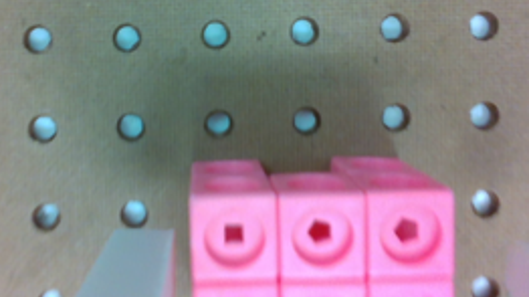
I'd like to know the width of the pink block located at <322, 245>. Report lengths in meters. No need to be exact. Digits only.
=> 0.02
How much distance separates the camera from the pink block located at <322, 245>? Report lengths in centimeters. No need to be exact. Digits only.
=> 14
